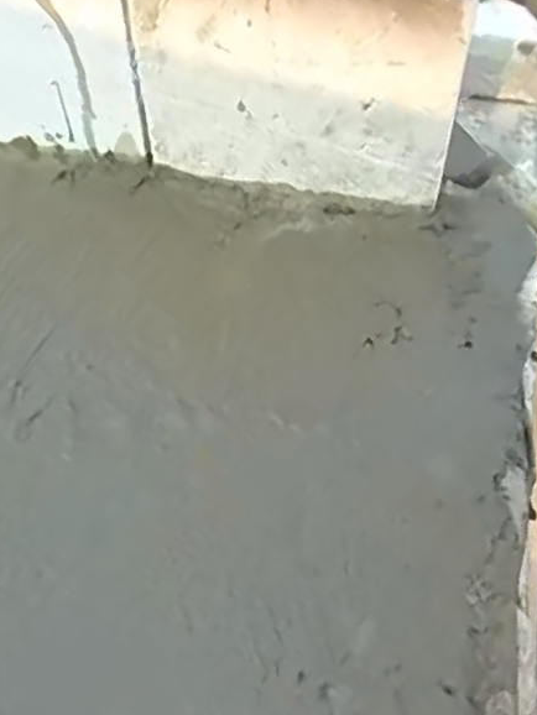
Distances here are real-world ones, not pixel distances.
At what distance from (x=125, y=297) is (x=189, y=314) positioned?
0.168 ft

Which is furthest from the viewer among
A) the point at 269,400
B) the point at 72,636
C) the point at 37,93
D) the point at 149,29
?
the point at 37,93

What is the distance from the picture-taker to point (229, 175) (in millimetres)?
574

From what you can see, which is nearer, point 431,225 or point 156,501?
point 156,501

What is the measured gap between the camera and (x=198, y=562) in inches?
14.95

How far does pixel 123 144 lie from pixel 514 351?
1.158 feet

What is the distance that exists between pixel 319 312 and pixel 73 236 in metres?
0.209

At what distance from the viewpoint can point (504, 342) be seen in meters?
0.480

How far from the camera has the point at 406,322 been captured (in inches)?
19.32

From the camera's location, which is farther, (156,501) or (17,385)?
(17,385)

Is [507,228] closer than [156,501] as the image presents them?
No

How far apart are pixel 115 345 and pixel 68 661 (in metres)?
0.203

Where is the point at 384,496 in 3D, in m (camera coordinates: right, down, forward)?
(0.066, 0.079, 0.403)

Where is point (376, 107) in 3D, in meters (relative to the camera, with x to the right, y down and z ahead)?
(0.077, -0.177, 0.494)

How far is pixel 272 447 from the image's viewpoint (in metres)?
0.426

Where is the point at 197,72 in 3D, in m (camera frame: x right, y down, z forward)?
(-0.052, -0.209, 0.515)

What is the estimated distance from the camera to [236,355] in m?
0.469

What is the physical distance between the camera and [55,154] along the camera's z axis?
2.007 feet

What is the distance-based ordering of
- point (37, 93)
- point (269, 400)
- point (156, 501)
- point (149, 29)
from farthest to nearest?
1. point (37, 93)
2. point (149, 29)
3. point (269, 400)
4. point (156, 501)

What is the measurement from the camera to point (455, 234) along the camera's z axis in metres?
0.545

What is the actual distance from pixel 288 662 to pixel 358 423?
0.148 m

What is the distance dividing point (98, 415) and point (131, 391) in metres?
0.026

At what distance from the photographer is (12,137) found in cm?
61.6
